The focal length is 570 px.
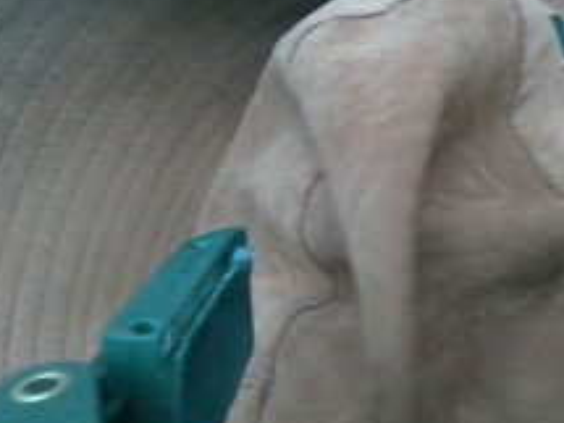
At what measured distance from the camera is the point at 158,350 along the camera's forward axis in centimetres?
7.4

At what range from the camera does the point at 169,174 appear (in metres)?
0.241

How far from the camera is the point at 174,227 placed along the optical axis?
0.240 meters

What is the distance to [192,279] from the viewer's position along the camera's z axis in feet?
0.292

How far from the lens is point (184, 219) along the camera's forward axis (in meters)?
0.240

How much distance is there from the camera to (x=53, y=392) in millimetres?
71

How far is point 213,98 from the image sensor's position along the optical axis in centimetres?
24.0

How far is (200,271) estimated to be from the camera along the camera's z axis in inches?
3.60

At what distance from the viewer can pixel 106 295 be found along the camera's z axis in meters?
0.235
